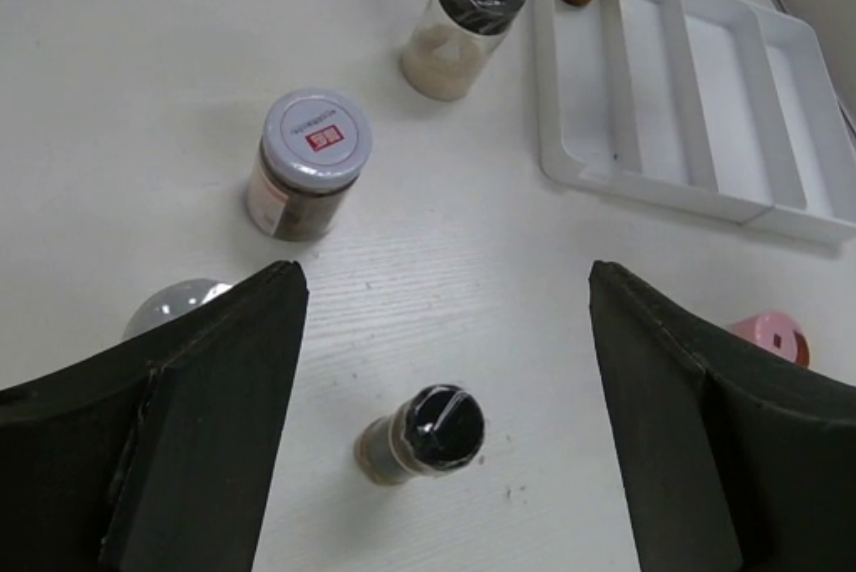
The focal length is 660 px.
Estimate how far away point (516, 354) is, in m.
0.46
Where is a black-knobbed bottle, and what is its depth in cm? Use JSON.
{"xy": [468, 22], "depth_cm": 46.0}
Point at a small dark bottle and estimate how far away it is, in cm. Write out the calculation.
Position in the image: (422, 433)
Edges: (403, 404), (438, 475)
Size in pixels = √((438 − 403)² + (475 − 404)²) = 79 px
True size ≈ 3.6 cm
Depth = focal length × true size ÷ size in pixels = 660 × 3.6 ÷ 79 = 30.1 cm
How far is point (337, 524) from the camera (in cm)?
37.0
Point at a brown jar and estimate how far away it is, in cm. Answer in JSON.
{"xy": [309, 163], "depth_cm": 35.9}
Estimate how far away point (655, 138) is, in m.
0.62
